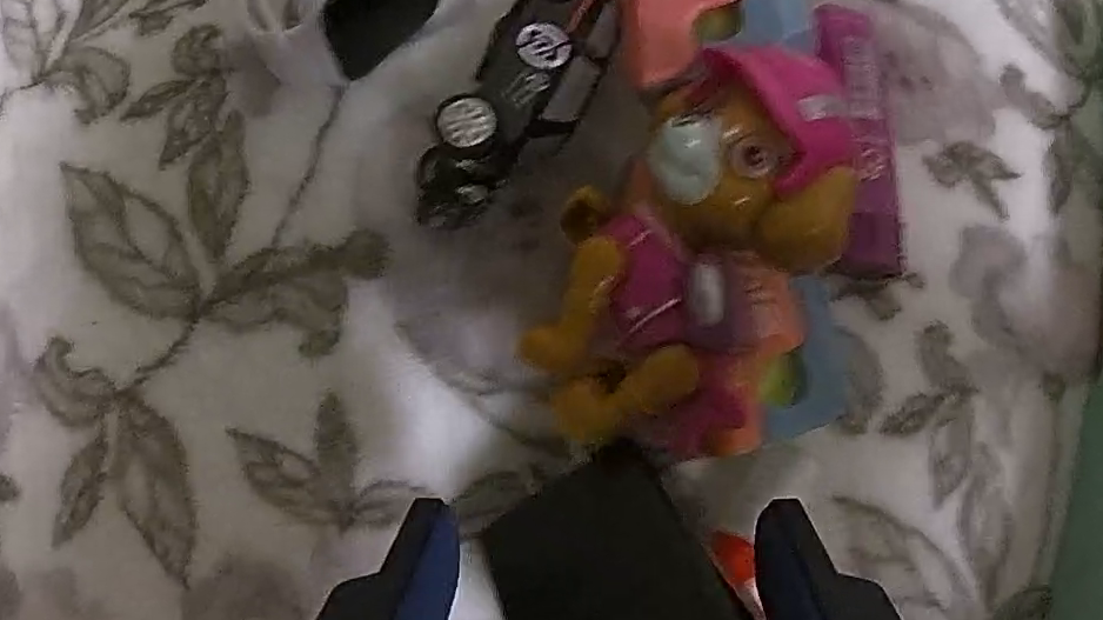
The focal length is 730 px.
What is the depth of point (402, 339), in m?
0.158
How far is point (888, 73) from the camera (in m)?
0.193
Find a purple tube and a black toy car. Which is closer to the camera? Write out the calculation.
Purple tube: pixel (848, 46), depth ≈ 18.0 cm
Black toy car: pixel (554, 41), depth ≈ 14.8 cm
Comparison: 14.8 < 18.0
Closer to the camera: black toy car
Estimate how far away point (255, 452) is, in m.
0.148
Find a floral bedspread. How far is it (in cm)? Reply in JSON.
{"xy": [71, 344], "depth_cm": 14.5}
